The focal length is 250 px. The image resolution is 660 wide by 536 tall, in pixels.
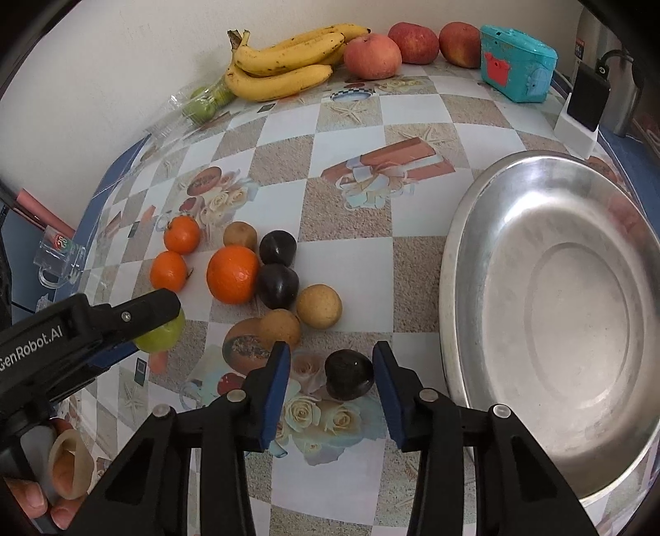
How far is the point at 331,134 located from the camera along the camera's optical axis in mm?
215

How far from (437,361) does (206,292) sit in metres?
0.176

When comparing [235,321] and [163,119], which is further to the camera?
[163,119]

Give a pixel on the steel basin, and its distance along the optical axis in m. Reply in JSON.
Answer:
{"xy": [454, 289], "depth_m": 0.108}

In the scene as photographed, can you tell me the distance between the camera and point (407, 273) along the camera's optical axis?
0.151 m

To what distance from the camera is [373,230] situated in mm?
167

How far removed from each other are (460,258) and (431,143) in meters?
0.128

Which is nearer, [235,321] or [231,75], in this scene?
[235,321]

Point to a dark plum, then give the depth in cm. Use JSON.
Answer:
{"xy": [350, 374], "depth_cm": 12.1}

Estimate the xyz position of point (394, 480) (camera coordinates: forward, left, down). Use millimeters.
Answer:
(109, -38, 113)

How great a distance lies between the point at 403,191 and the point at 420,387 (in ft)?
0.460

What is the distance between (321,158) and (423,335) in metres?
0.169

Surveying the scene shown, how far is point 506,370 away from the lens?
0.367 ft

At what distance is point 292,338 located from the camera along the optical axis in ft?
0.450

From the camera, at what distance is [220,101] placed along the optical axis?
1.015 feet

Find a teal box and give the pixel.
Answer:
[516,68]

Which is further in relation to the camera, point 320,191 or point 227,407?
point 320,191

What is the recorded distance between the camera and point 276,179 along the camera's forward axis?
0.696ft

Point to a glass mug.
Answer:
[58, 260]

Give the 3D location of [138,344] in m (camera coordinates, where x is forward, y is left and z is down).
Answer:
(0.122, 0.118, 0.038)

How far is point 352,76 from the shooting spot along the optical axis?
0.848ft
